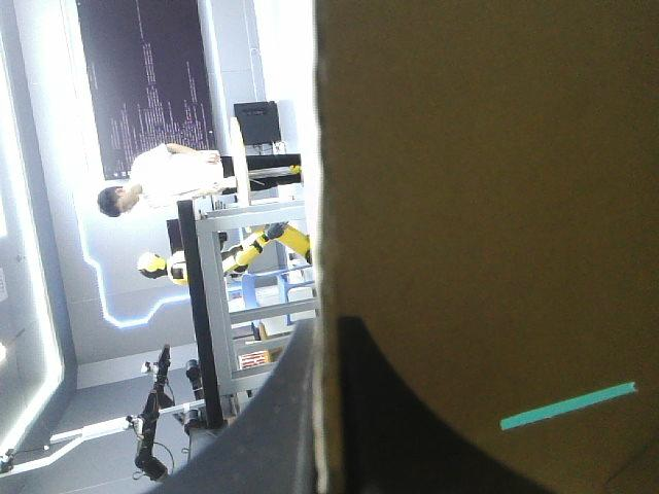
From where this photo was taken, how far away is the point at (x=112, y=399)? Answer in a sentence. The camera is 5.41m from the point at (x=112, y=399).
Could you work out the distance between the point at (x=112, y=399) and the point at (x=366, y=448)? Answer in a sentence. My estimate is 6.08m.
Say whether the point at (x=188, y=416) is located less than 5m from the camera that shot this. Yes
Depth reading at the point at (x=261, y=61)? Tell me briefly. Roughly 5.31m from the viewpoint.
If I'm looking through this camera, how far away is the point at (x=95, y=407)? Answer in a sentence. The camera is 5.33m from the point at (x=95, y=407).
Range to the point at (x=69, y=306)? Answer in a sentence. That's 5.61m.
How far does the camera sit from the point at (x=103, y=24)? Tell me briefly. Roughly 5.04m.
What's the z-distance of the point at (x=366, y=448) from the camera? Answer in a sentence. I'd estimate 0.07m.
